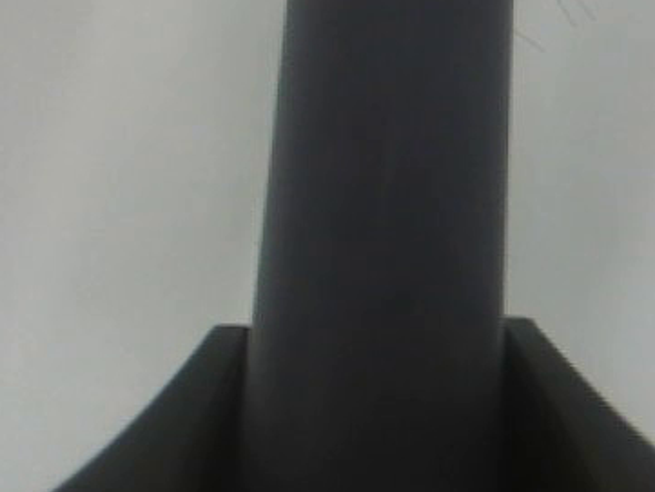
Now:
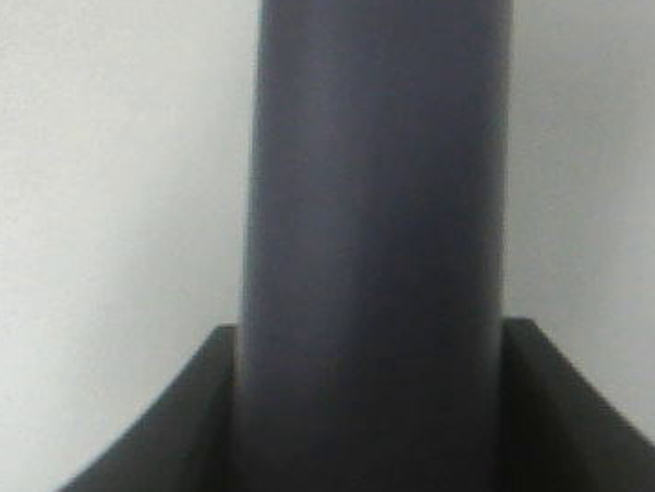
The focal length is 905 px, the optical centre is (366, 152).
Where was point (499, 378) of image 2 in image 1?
on the gripper
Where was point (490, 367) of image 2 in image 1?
on the gripper
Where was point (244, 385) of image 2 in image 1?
on the gripper
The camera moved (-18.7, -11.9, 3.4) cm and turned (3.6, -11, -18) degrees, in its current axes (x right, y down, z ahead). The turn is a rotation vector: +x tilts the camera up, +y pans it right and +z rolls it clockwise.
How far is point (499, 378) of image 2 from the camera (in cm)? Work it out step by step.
In image 1: it moves with the camera, so can't triangulate
Estimated depth ~ 10.4 cm
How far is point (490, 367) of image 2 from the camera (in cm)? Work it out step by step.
In image 1: it moves with the camera, so can't triangulate
Estimated depth ~ 9.9 cm
